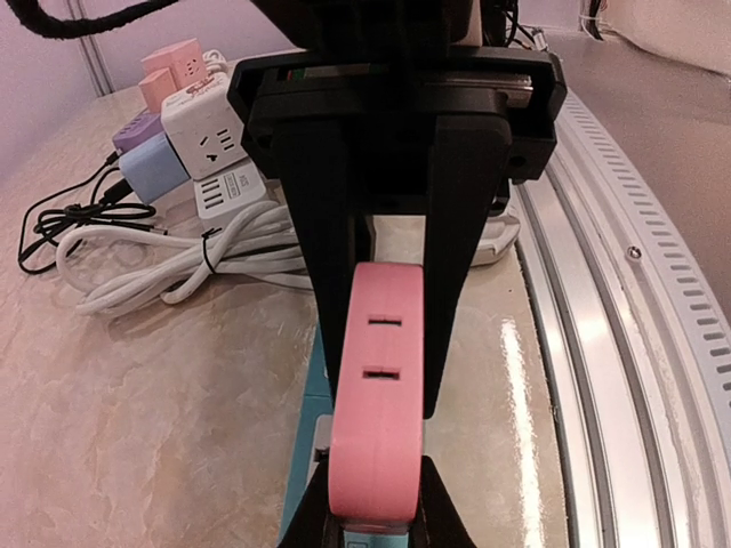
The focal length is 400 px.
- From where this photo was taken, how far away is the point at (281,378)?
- 20 centimeters or so.
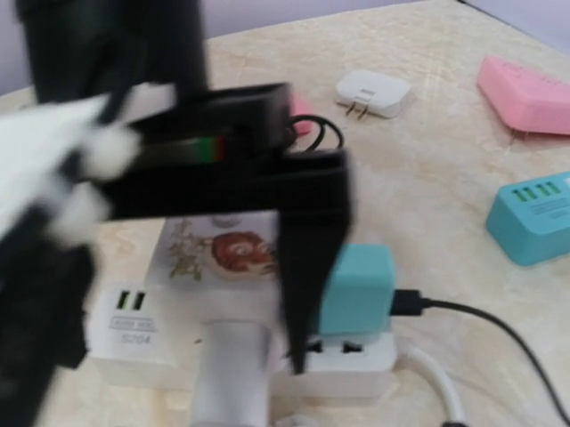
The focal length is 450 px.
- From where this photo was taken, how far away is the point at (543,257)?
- 28 centimeters or so.
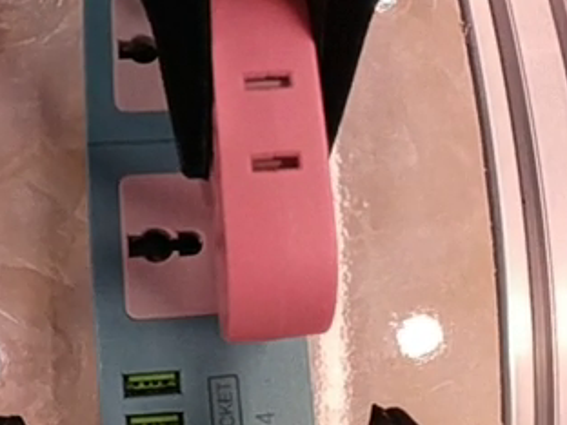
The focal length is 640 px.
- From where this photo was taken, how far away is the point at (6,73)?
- 17 centimeters or so.
